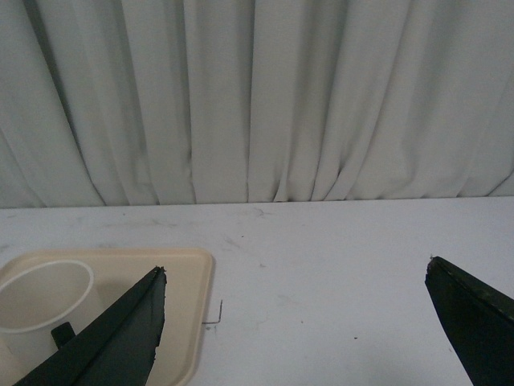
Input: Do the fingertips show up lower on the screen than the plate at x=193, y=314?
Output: No.
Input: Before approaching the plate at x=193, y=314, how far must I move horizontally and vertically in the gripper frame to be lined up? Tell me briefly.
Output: Go 8.7 centimetres to the left and 25.5 centimetres down.
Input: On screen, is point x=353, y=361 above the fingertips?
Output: No.
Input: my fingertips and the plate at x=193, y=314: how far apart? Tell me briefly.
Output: Looks like 33.2 centimetres.
